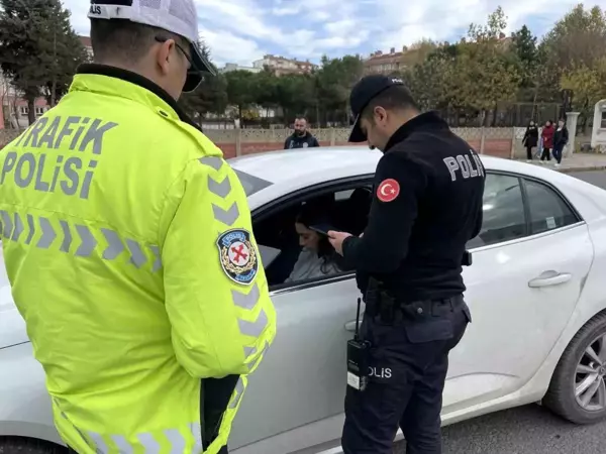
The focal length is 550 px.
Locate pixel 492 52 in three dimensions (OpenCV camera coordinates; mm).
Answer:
(11432, -10518, 33094)

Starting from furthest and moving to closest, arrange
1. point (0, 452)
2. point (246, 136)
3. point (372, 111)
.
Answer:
point (246, 136), point (372, 111), point (0, 452)

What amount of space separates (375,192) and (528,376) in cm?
148

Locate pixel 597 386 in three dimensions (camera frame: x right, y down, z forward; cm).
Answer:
(158, 86, 295)

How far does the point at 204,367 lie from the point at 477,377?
1.77 meters

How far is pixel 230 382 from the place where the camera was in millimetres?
1213

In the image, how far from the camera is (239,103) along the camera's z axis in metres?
41.9

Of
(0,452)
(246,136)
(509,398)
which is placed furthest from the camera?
(246,136)

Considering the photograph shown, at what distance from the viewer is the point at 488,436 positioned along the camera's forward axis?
284 centimetres

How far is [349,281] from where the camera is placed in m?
2.22

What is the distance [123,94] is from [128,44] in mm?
103

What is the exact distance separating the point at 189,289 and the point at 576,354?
244cm

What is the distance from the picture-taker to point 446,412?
2463 mm

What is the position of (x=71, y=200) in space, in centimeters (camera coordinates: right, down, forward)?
(-44, -5, 105)

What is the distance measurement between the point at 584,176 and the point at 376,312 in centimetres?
1629

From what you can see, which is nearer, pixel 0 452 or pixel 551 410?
pixel 0 452

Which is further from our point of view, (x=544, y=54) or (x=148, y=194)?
(x=544, y=54)

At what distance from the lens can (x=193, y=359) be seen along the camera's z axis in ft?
3.46

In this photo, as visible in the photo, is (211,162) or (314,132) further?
(314,132)

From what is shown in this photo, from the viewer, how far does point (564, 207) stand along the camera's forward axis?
278 centimetres

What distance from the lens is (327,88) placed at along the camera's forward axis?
42.1m

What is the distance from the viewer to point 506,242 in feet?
8.32

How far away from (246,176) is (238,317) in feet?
4.65
